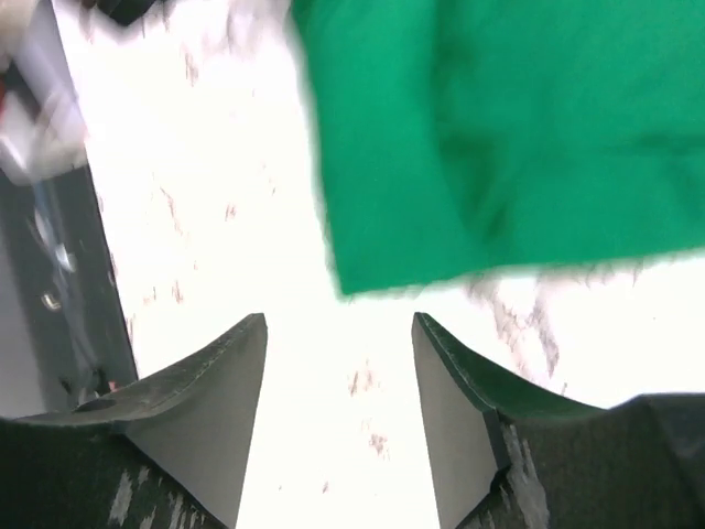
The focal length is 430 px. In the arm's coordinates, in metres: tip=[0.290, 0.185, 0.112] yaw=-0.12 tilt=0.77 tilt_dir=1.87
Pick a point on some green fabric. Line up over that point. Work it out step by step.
Green fabric: pixel (498, 132)
Where the gripper would land: (400, 278)
Gap right in the image: about 0.045 m
Gap up in the image: about 0.071 m
Image right, in the arm's axes = (cos(yaw), sin(yaw)) = (cos(-0.12), sin(-0.12)) = (0.993, -0.120)
Image up, in the arm's axes = (-sin(yaw), cos(yaw)) = (0.120, 0.993)
Move = gap right * image right + gap up * image up = 0.045 * (0.993, -0.120) + 0.071 * (0.120, 0.993) = (0.053, 0.065) m
Goal = tip + move = (0.290, 0.185) + (0.053, 0.065) = (0.343, 0.250) m
Length of the move = sqrt(0.053^2 + 0.065^2) = 0.084 m
Lined up before moving (within 0.02 m)? 0.084 >= 0.02, so no
